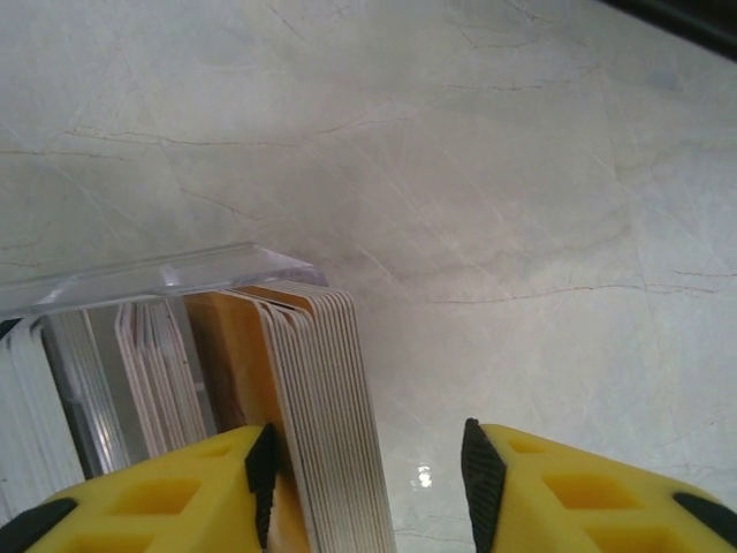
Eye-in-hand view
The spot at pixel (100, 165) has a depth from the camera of 148 millimetres.
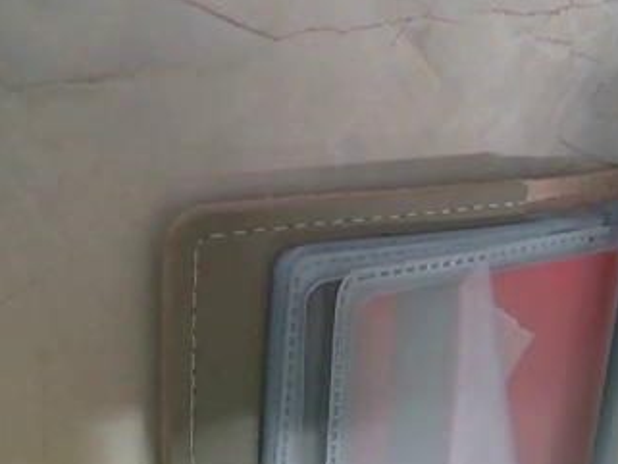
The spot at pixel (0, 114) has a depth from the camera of 84 millimetres.
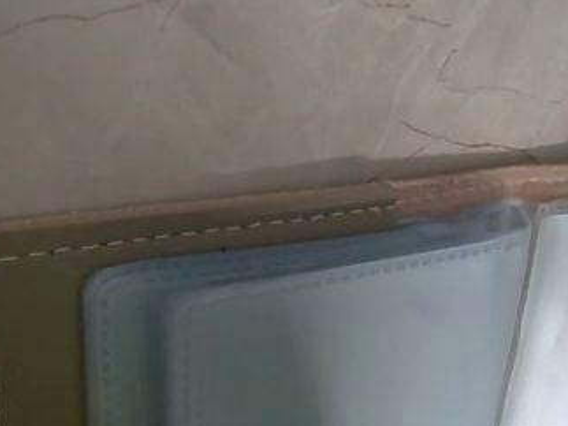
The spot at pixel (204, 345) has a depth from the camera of 82 millimetres.
